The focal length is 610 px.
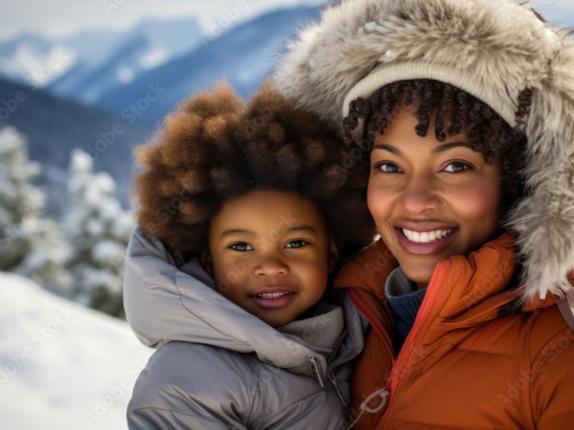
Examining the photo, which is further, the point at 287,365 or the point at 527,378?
the point at 287,365

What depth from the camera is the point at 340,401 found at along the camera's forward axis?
2.55m

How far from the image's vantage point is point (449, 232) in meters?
2.31

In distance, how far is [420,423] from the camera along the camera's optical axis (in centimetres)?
210

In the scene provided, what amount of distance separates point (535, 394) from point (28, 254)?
1117 centimetres

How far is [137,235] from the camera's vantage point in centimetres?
277

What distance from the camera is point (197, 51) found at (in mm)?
32742

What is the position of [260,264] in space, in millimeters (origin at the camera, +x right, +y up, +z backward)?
(-114, -218, -2687)

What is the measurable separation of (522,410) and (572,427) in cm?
21

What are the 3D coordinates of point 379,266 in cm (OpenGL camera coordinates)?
(42, -24, -277)

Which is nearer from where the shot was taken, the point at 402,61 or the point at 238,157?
the point at 402,61

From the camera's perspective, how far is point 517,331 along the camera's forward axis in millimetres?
2028

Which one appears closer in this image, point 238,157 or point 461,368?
point 461,368

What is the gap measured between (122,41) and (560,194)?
32613 millimetres

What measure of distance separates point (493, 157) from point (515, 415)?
911 mm

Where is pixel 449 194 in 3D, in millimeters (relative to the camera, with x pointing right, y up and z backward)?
(603, 76, -2230)

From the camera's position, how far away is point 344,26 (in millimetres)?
2401

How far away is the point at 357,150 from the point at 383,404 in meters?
1.09

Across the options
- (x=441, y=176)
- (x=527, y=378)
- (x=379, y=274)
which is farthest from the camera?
(x=379, y=274)

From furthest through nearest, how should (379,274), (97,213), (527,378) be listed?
(97,213) > (379,274) > (527,378)

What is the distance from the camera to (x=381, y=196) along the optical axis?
7.96 ft

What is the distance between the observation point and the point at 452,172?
2.27 metres

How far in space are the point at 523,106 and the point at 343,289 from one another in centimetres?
128
